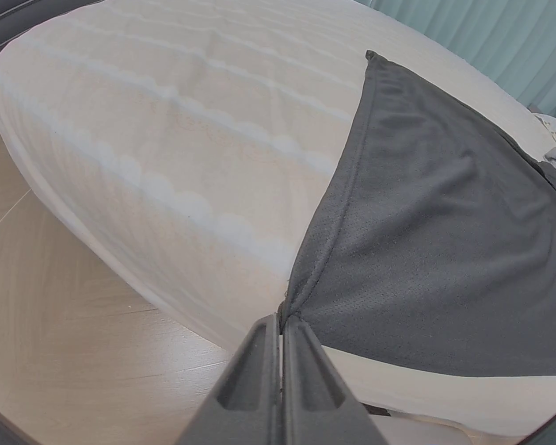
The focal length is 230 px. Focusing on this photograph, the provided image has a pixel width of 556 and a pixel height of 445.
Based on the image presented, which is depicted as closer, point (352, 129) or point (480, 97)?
point (352, 129)

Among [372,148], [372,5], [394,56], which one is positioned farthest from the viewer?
[372,5]

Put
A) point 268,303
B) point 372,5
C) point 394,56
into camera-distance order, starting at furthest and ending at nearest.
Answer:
point 372,5, point 394,56, point 268,303

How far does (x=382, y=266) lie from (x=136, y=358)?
513 millimetres

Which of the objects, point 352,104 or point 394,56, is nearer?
point 352,104

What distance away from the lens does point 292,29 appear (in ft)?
1.006

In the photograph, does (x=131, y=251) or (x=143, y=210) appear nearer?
(x=143, y=210)

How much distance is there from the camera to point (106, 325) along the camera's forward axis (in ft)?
1.344

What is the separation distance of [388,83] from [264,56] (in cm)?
16.4

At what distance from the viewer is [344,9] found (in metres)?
0.556

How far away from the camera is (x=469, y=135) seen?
0.242 m

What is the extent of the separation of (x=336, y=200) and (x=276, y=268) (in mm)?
59

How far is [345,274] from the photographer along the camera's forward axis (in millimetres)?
125

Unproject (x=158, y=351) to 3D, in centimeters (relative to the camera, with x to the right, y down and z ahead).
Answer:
(-24.7, 27.2, 41.7)

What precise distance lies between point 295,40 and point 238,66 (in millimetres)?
142

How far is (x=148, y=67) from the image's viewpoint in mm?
178

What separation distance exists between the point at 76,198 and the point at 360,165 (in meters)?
0.235

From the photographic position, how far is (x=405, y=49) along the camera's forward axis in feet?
1.421

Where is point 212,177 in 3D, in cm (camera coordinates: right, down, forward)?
(-4.1, -2.8, 13.7)

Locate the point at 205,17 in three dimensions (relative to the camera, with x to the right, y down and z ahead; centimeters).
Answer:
(-11.9, -32.6, 27.6)

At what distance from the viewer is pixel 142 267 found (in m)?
0.165

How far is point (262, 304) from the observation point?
0.413ft

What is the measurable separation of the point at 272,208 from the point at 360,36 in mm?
487
